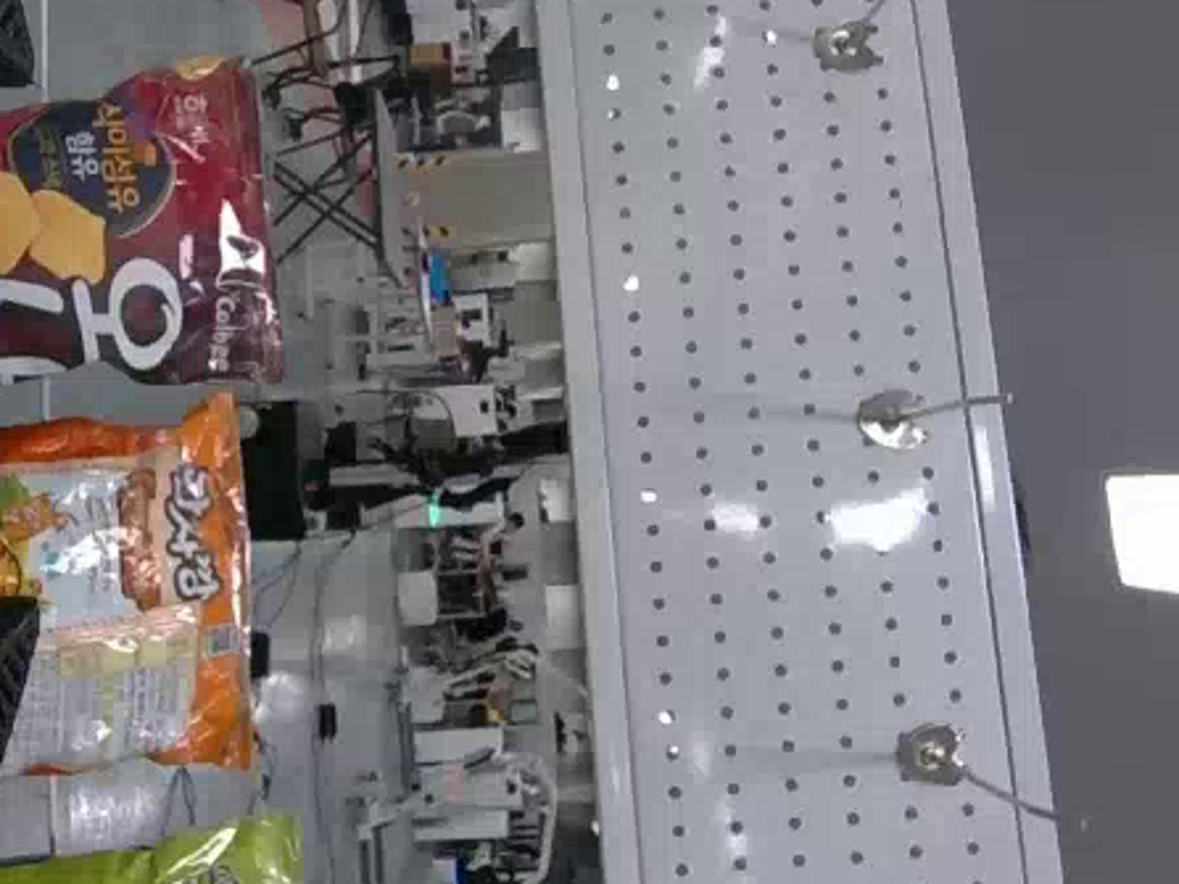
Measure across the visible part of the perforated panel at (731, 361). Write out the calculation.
Actual size ≈ 19.1 cm
Endpoints: (571, 381), (990, 329)
Size in pixels = √((990 - 571)² + (381 - 329)²) = 422 px
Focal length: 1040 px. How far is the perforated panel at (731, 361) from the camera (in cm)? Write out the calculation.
Depth = focal length · actual size / size in pixels = 1040 · 19.1 / 422 = 47.1 cm
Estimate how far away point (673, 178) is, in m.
0.484
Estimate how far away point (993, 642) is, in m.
0.451
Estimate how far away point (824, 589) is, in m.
0.457
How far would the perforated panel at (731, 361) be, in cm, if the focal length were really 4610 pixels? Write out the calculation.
Depth = focal length · actual size / size in pixels = 4610 · 19.1 / 422 = 208.7 cm
